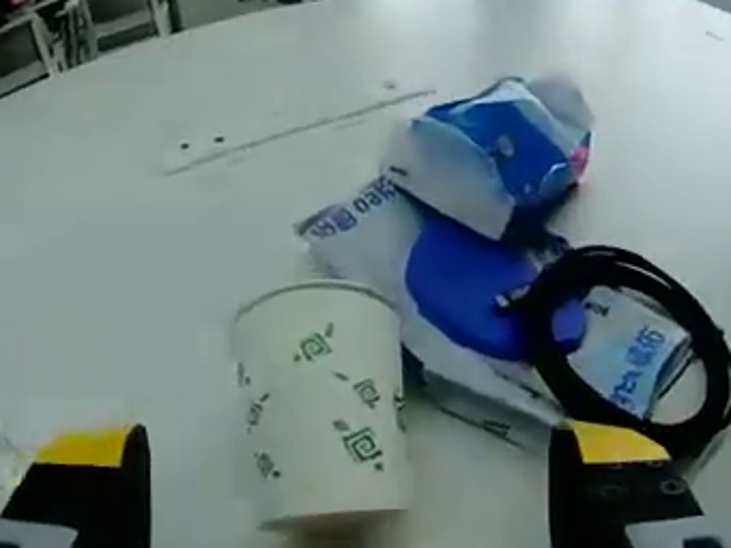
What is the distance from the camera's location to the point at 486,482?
0.593ft

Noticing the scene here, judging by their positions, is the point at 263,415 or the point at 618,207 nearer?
the point at 263,415

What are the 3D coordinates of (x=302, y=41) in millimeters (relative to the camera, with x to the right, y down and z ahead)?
(-98, -353, 627)

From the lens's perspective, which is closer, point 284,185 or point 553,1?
point 284,185

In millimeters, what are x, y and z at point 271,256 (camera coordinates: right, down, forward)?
(-60, -10, 287)

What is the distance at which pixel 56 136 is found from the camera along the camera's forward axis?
0.464 meters

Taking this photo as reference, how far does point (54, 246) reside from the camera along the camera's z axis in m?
0.306

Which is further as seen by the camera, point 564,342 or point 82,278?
point 82,278

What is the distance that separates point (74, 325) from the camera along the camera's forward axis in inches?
9.79

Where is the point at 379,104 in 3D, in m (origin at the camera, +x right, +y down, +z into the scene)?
(0.014, -0.171, 0.437)

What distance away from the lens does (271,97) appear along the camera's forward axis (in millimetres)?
466

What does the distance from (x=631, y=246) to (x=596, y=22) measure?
2.257 ft

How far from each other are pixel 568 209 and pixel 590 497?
270mm

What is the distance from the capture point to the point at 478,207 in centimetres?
24.5

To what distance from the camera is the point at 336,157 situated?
1.203ft

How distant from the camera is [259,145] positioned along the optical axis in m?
0.394

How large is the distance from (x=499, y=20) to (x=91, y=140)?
68.2 centimetres

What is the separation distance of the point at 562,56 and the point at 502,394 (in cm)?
54.9

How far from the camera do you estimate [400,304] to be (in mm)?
227

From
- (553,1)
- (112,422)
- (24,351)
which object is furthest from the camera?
(553,1)

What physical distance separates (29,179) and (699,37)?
3.983 ft

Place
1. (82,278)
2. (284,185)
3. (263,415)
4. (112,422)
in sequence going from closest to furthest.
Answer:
(263,415) → (112,422) → (82,278) → (284,185)

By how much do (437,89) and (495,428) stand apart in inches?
14.89
